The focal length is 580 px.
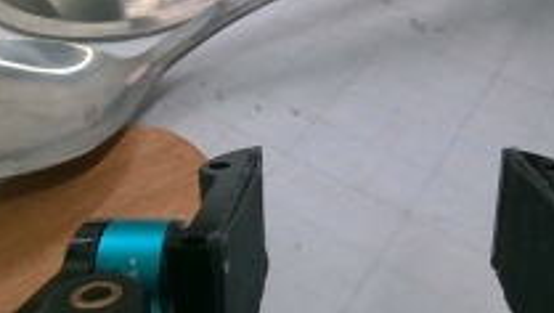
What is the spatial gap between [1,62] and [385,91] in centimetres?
14.5

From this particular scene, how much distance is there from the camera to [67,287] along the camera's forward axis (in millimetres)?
70

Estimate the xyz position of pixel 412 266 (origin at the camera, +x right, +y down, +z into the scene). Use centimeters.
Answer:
(4.1, 3.4, 17.2)

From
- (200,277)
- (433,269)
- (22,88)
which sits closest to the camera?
(200,277)

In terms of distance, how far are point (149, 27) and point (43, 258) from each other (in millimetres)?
112

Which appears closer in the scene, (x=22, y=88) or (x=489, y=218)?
(x=489, y=218)

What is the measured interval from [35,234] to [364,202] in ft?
0.336

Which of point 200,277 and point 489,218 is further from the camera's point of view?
point 489,218

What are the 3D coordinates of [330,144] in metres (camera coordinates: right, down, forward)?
(0.019, -0.004, 0.205)

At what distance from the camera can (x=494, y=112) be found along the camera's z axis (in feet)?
0.692

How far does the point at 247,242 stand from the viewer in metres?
0.089

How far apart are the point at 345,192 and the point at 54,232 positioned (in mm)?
92

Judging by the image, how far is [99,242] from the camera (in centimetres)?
7.9

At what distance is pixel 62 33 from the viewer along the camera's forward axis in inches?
9.77

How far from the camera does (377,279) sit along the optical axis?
170 mm

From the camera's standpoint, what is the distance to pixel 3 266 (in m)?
0.174

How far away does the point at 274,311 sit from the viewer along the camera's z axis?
6.53 inches

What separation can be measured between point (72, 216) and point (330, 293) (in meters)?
0.083

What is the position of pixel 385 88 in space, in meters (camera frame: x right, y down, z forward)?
(0.043, -0.026, 0.222)

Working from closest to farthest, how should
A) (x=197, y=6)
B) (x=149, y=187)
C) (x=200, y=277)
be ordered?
(x=200, y=277) < (x=149, y=187) < (x=197, y=6)

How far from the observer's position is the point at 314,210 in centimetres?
18.8

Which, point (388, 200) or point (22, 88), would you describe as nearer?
point (388, 200)

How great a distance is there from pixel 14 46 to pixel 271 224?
126 millimetres
